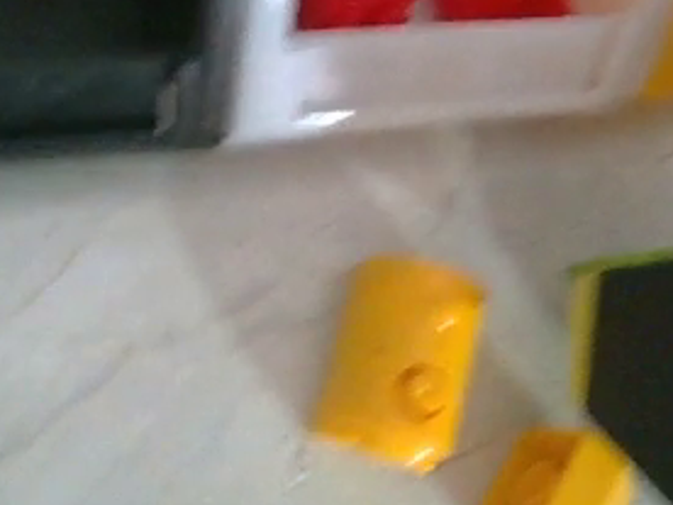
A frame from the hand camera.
- Is it pixel [486, 186] or the white bin @ [454, 69] that's farther from the camera?
= pixel [486, 186]
- depth from camera for pixel [603, 318]
[cm] Round it. Just the number.
= 23
- Distance from camera: which is greater, pixel [647, 313] or pixel [315, 284]?
= pixel [315, 284]
